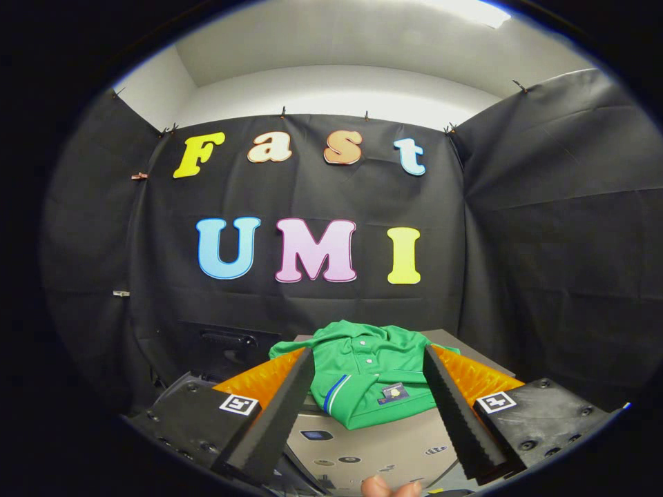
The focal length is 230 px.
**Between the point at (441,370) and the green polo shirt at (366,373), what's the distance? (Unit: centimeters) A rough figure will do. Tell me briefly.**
23 centimetres

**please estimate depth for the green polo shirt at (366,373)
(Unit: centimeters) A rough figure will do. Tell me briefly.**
The camera is 28 centimetres from the green polo shirt at (366,373).

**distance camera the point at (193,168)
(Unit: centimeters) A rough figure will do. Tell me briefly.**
It's 100 centimetres away.

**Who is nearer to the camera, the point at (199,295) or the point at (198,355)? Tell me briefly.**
Looks like the point at (198,355).

